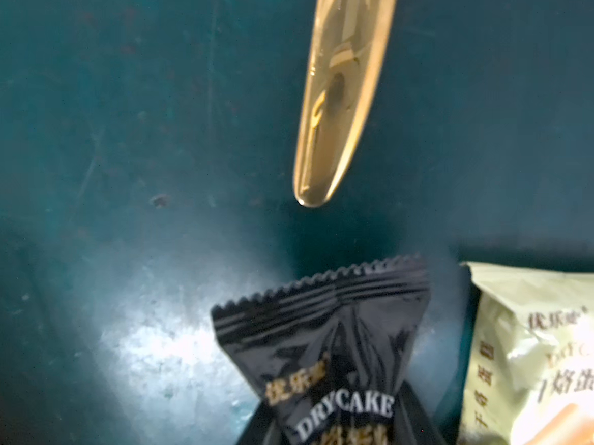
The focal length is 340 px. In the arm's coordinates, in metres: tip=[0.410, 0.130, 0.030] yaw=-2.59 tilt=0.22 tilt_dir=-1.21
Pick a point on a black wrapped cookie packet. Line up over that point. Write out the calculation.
Black wrapped cookie packet: at (325, 351)
Going straight down, the gripper lands at: (343, 410)
Error right in the image ≈ -0.005 m
Error up in the image ≈ 0.026 m
Image right, in the arm's axes = (cos(yaw), sin(yaw)) = (cos(-2.59), sin(-2.59)) = (-0.852, -0.524)
Image up, in the arm's axes = (-sin(yaw), cos(yaw)) = (0.524, -0.852)
Move = error right × image right + error up × image up = -0.005 × (-0.852, -0.524) + 0.026 × (0.524, -0.852) = (0.018, -0.020) m
New position = tip + move = (0.410, 0.130) + (0.018, -0.020) = (0.428, 0.110) m
Distance to move = √(0.018² + (-0.020)²) = 0.027 m
Lined up to begin with (within 0.02 m)? 0.027 ≥ 0.02, so no
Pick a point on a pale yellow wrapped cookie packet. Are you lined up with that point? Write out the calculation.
Pale yellow wrapped cookie packet: at (557, 387)
Going straight down, the gripper lands at: (343, 410)
Error right in the image ≈ 0.061 m
Error up in the image ≈ 0.006 m
Image right, in the arm's axes = (cos(yaw), sin(yaw)) = (cos(-2.59), sin(-2.59)) = (-0.852, -0.524)
Image up, in the arm's axes = (-sin(yaw), cos(yaw)) = (0.524, -0.852)
Move = error right × image right + error up × image up = 0.061 × (-0.852, -0.524) + 0.006 × (0.524, -0.852) = (-0.049, -0.037) m
New position = tip + move = (0.410, 0.130) + (-0.049, -0.037) = (0.361, 0.093) m
Distance to move = √((-0.049)² + (-0.037)²) = 0.061 m
Lined up (within 0.02 m)? 0.061 ≥ 0.02, so no
